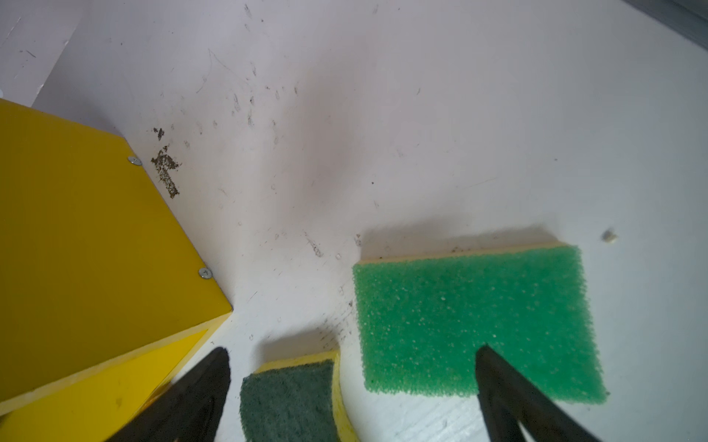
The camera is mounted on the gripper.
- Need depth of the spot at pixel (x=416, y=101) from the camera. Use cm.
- Estimated at 16.4 centimeters.
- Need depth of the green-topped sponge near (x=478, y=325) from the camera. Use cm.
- Estimated at 13.1 centimeters.
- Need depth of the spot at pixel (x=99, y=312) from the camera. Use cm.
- Estimated at 12.8 centimeters.
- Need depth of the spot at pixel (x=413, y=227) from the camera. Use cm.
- Estimated at 16.1 centimeters.
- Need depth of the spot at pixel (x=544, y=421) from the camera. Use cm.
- Estimated at 6.3 centimeters.
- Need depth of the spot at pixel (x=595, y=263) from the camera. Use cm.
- Estimated at 13.3 centimeters.
